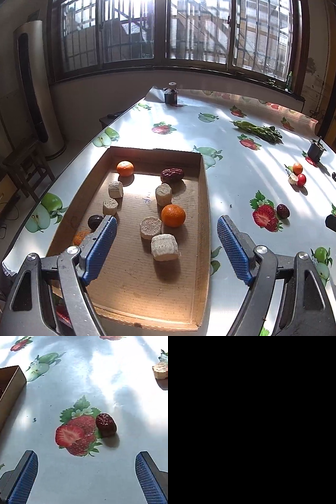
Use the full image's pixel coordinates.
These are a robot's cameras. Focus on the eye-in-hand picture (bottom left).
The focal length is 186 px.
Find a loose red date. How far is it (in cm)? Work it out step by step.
Position in the image: (105, 424)
Edges: (101, 413), (110, 437)
Span in pixels = sqrt((110 - 101)^2 + (437 - 413)^2) = 26 px
True span ≈ 3.1 cm
Depth = focal length * true span / span in pixels = 186 * 3.1 / 26 = 22.2 cm
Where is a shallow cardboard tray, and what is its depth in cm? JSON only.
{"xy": [4, 401], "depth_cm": 28.0}
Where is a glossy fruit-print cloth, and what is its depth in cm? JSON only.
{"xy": [118, 483], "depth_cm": 18.0}
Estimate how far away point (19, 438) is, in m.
0.256
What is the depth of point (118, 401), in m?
0.255
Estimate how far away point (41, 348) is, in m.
0.429
